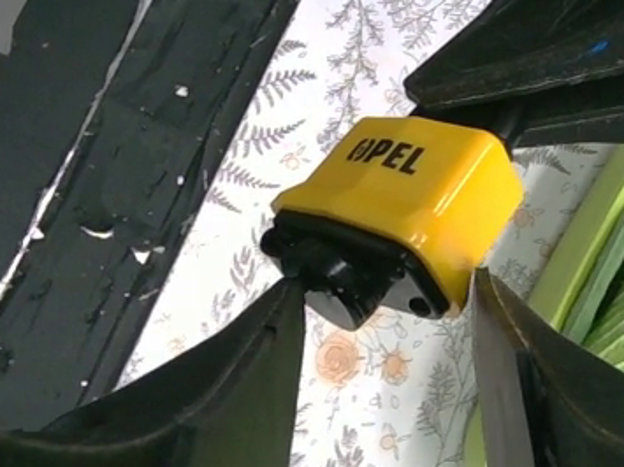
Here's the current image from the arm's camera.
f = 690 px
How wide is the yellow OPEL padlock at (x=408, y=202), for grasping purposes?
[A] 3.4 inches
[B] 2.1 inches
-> [B] 2.1 inches
